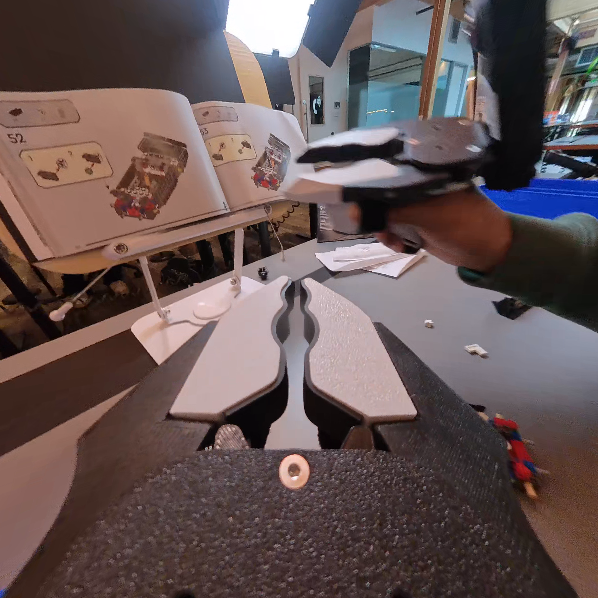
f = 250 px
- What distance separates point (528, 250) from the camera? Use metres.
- Approximately 0.20 m
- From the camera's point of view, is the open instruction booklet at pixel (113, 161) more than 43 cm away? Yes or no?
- No
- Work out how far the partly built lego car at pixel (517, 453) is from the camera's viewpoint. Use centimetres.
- Approximately 20 cm
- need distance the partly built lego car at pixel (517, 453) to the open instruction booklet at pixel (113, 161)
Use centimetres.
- Approximately 44 cm
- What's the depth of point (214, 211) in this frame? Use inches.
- Approximately 12 in
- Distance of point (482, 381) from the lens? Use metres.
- Approximately 0.27 m
